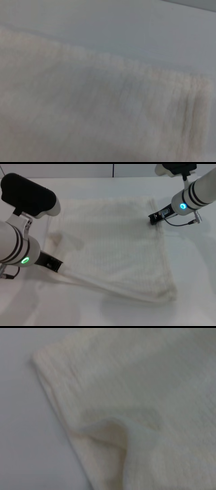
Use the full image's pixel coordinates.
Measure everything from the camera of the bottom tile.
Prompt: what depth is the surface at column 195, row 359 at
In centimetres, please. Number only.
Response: 31.9

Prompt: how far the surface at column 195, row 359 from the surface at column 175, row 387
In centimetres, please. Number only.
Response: 5.7

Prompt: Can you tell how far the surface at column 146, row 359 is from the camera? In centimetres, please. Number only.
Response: 32.6

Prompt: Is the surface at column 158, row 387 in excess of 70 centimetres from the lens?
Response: no

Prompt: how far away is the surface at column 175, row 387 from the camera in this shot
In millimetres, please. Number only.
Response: 305

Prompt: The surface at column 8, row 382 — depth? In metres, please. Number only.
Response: 0.336

